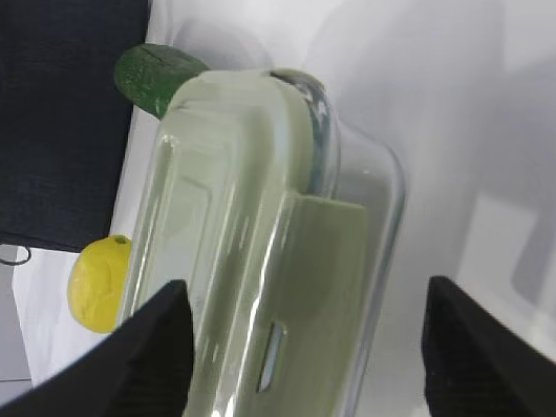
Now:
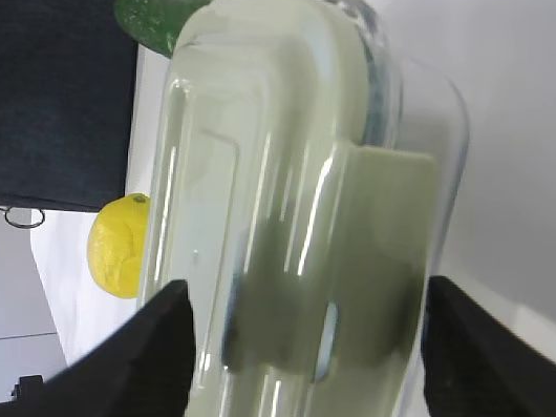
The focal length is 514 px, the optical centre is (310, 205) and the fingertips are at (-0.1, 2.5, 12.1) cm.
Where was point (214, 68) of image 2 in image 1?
[197, 128]
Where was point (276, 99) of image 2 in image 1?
[242, 155]
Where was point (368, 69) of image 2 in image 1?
[314, 135]
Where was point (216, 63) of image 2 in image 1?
[199, 124]
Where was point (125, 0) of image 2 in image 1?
[123, 67]
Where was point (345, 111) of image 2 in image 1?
[293, 167]
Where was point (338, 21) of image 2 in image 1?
[292, 98]
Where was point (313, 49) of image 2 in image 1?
[272, 118]
